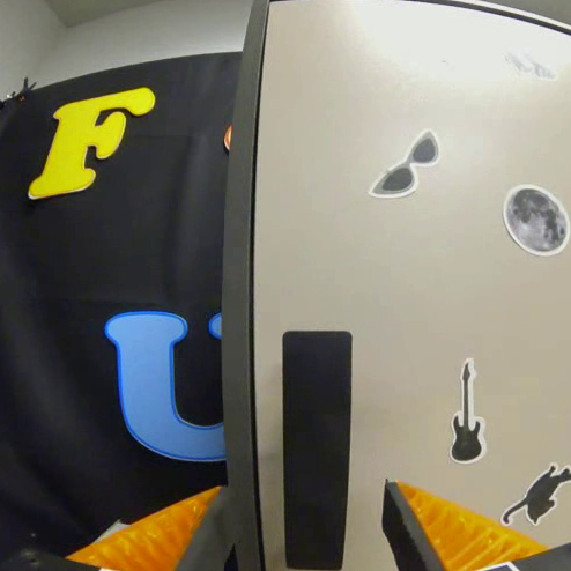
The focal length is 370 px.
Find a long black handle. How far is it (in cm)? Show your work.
Location: (316, 350)
Endpoints: (283, 450), (349, 450)
Size in pixels = 349 - 283 = 66 px
Actual size ≈ 3.1 cm
Depth = focal length * actual size / size in pixels = 370 * 3.1 / 66 = 17.4 cm
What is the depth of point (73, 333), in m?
0.57
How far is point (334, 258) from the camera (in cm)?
17.9
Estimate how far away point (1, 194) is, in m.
0.58
